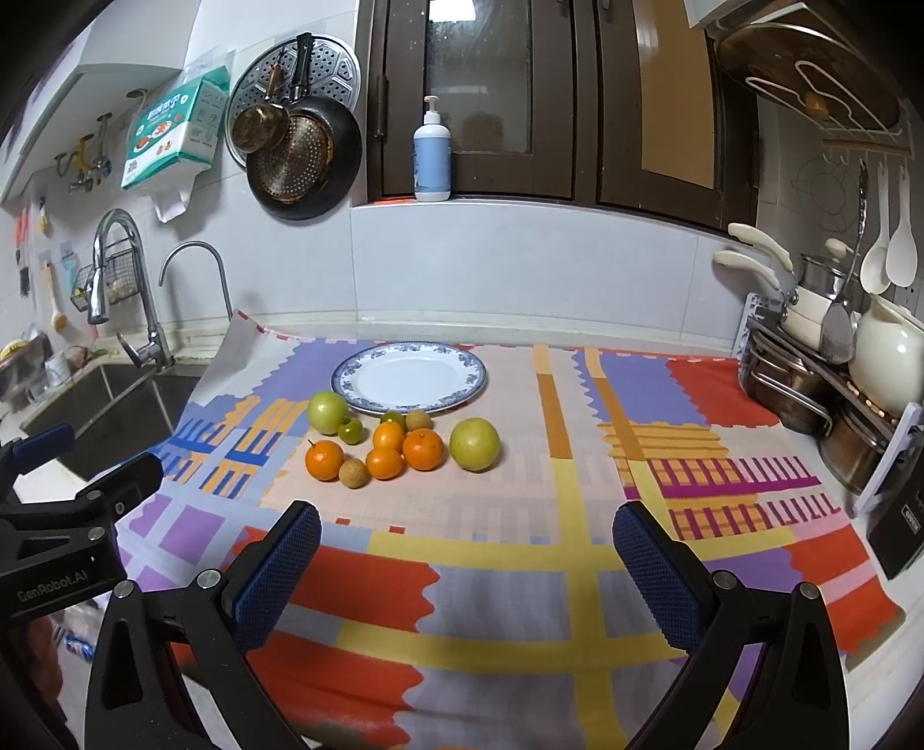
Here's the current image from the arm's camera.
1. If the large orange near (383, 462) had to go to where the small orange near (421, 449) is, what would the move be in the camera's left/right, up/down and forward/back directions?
Right 3.6 cm, up 1.2 cm and forward 1.0 cm.
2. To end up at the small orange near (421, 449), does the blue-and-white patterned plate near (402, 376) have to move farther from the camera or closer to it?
Closer.
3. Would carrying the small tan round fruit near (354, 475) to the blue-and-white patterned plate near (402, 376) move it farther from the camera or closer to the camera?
Farther.
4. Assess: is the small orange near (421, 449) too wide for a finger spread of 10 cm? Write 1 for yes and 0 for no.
0
